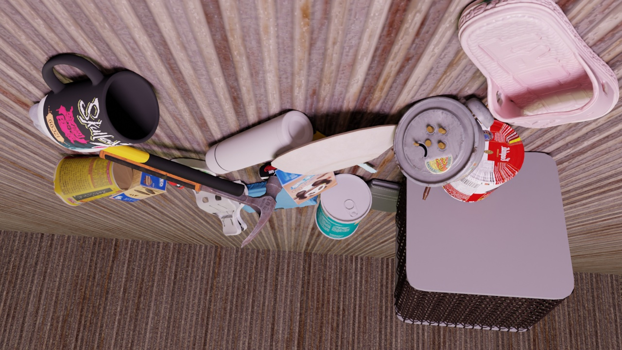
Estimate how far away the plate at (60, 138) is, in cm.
59.8
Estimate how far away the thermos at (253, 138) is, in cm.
66.2
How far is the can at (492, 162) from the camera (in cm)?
60.8
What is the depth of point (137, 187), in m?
0.925
